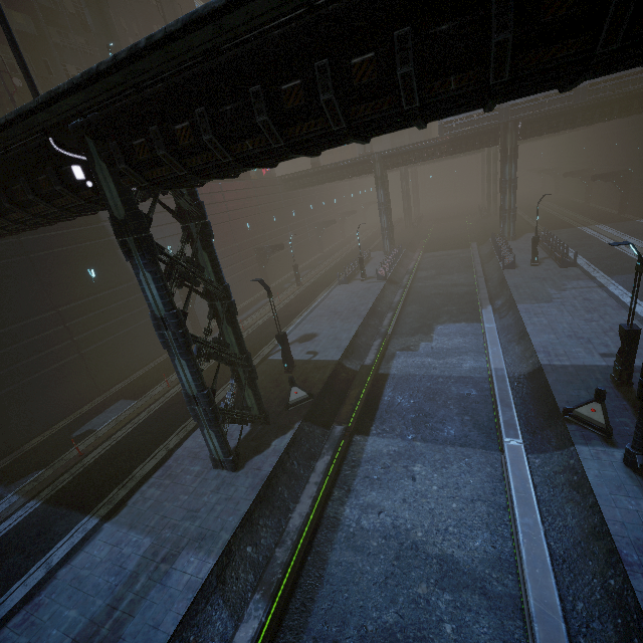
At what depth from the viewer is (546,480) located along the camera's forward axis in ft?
34.9

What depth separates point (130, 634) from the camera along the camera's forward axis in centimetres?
807

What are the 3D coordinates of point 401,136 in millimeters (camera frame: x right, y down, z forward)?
(14083, -32684, 56688)

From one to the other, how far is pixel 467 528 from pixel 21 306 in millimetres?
22949

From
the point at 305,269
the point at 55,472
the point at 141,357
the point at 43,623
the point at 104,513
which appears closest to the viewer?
the point at 43,623

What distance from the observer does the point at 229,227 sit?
3291cm

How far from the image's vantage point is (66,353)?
744 inches

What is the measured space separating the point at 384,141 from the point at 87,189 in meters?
58.6

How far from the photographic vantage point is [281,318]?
27.4 metres

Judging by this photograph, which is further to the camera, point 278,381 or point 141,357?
point 141,357

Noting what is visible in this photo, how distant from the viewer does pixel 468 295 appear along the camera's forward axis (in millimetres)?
26922

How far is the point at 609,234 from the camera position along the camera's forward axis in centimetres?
3136

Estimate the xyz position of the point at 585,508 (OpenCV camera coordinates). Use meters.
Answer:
(7.48, 5.31, 9.12)

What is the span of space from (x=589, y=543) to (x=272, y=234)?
38.0 m

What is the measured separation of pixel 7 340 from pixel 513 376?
25.7m

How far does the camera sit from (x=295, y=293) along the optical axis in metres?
33.7

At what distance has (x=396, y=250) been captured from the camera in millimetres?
37438

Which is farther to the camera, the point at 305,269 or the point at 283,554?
the point at 305,269

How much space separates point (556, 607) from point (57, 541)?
587 inches

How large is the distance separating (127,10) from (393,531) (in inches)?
2097

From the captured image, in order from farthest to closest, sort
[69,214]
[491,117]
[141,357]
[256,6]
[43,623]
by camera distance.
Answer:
[491,117]
[141,357]
[69,214]
[43,623]
[256,6]

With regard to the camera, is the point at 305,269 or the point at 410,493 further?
the point at 305,269

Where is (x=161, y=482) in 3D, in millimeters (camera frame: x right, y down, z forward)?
(-6297, 6336, 12633)
